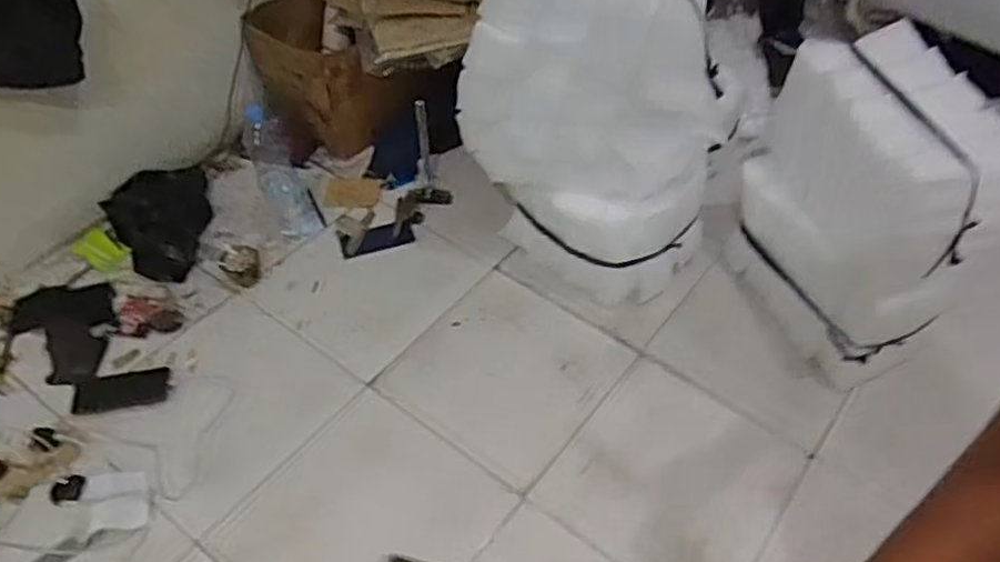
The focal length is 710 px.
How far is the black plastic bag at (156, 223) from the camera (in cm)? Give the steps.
Endpoints: (157, 170), (157, 282)
Physical size ≈ 25.2 cm
Size in pixels = 282 − 170 = 112 px
Depth = focal length × physical size / size in pixels = 710 × 25.2 / 112 = 159.8 cm
